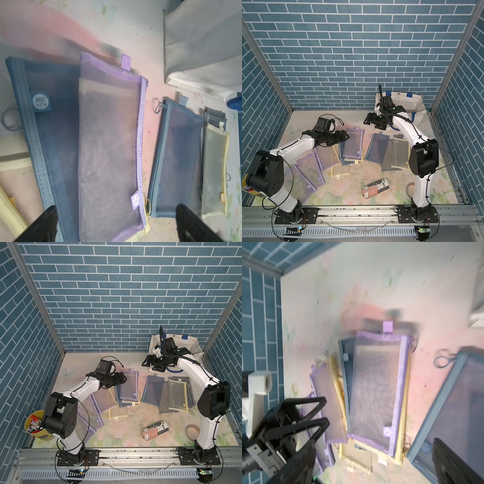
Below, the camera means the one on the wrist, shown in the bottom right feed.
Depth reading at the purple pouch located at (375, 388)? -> 29.2 centimeters
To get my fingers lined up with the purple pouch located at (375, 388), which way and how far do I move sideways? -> Right 1.2 centimeters
